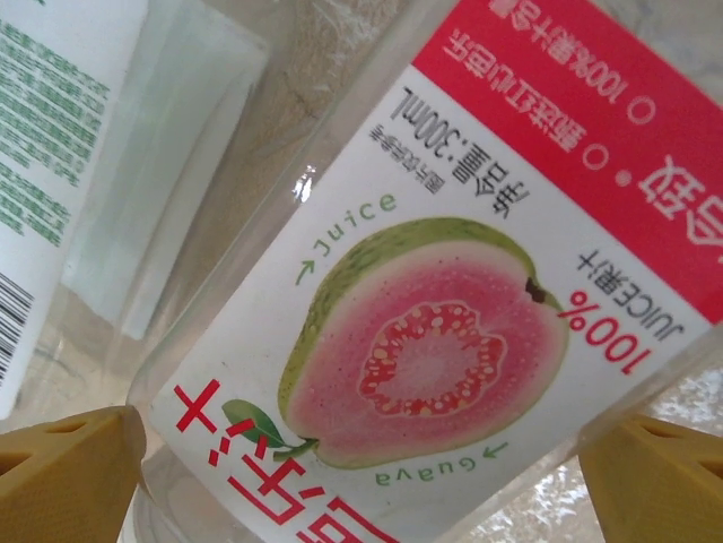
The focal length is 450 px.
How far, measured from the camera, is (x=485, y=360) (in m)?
0.061

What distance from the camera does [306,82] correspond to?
10.5cm

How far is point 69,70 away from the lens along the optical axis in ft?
0.239

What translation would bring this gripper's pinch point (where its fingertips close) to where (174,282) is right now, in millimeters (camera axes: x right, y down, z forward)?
(-51, -30, 28)

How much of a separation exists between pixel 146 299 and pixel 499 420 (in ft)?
0.312

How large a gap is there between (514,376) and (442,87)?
0.128 feet

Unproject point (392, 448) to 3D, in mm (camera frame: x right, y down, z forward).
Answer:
(5, 27, 67)

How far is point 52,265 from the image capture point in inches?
3.29

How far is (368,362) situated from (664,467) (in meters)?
0.050

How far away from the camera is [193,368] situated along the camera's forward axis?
2.83 inches

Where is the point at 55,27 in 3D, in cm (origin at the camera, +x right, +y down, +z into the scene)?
(-4.9, -3.9, 7.1)

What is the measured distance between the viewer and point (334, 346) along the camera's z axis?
6.5 centimetres

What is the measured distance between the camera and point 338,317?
6.4 cm

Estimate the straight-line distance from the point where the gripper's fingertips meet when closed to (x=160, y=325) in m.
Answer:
0.067

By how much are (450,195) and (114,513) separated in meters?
0.086

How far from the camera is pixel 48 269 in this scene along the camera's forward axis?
8.4 cm

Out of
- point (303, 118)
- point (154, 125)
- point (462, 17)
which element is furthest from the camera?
point (303, 118)

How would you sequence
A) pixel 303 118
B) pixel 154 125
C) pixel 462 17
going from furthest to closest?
pixel 303 118, pixel 154 125, pixel 462 17

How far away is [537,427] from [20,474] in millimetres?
75

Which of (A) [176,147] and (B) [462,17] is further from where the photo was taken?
(A) [176,147]

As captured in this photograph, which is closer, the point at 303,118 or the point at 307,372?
the point at 307,372

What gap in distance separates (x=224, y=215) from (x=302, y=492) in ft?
0.238

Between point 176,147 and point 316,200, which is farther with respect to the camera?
point 176,147

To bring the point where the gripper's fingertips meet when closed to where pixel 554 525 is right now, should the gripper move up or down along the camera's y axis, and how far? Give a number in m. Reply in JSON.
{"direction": "down", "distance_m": 0.032}

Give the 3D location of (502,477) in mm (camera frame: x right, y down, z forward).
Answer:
(21, 31, 65)

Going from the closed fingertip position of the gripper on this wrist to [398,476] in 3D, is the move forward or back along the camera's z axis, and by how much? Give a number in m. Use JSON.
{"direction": "back", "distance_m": 0.026}

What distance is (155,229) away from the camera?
0.323 ft
